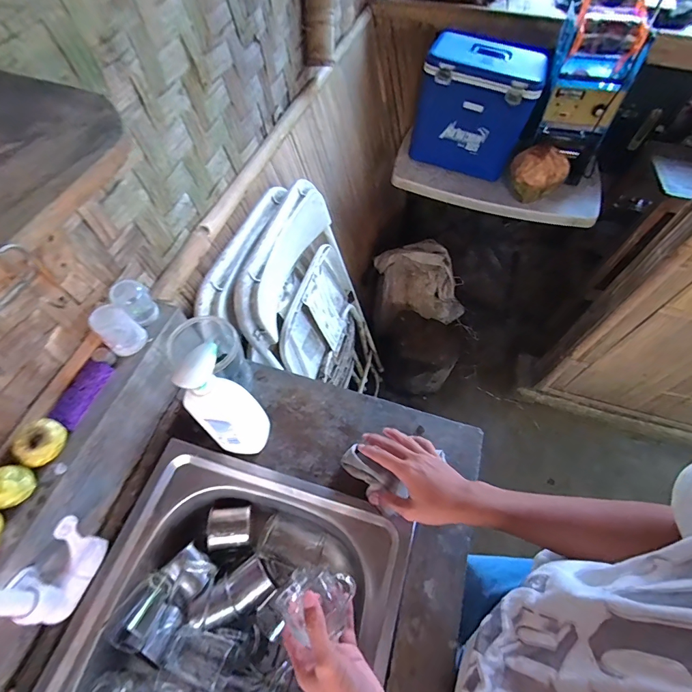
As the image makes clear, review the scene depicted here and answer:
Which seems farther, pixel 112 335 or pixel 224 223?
pixel 224 223

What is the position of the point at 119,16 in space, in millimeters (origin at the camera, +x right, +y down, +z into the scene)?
(-313, -456, 527)

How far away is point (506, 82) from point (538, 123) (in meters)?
0.189

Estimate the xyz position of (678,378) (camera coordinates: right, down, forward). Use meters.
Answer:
(1.101, 0.108, 1.266)

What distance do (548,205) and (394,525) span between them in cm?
126.6

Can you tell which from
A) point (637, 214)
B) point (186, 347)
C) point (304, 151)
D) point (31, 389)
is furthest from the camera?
point (637, 214)

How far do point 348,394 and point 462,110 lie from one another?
110.8 cm

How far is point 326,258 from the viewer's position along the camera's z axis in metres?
1.061

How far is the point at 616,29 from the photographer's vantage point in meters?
1.056

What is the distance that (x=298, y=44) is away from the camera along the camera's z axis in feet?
3.296

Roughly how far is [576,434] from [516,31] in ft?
5.056

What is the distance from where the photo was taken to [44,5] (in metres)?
0.443

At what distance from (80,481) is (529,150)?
1547 millimetres

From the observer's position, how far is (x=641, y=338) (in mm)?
1162

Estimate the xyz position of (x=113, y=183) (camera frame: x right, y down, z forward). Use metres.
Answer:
(-0.343, -0.239, 0.564)

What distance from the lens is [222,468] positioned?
598 millimetres

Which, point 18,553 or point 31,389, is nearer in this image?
point 18,553

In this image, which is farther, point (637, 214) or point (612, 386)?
point (637, 214)

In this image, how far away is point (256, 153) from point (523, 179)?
101.3 centimetres

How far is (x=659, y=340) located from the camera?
115.1cm

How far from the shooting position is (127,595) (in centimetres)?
53.8

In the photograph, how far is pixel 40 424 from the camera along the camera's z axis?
1.547ft

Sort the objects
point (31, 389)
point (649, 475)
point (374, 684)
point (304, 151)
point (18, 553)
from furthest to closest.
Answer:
point (649, 475)
point (304, 151)
point (31, 389)
point (18, 553)
point (374, 684)
